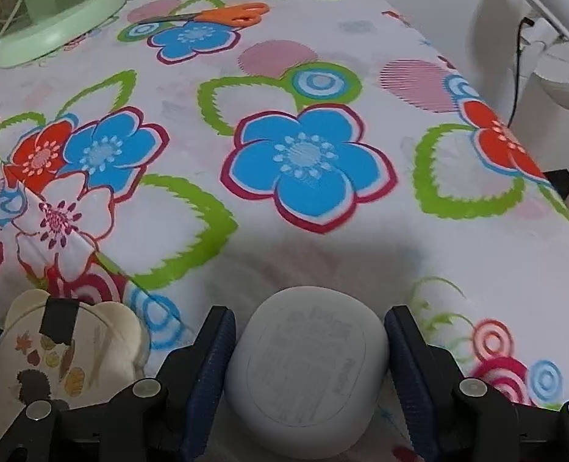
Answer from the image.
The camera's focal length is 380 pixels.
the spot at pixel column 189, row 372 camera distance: 9 centimeters
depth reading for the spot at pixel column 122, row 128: 20 centimeters
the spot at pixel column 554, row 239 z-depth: 14 centimeters
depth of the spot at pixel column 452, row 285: 13 centimeters
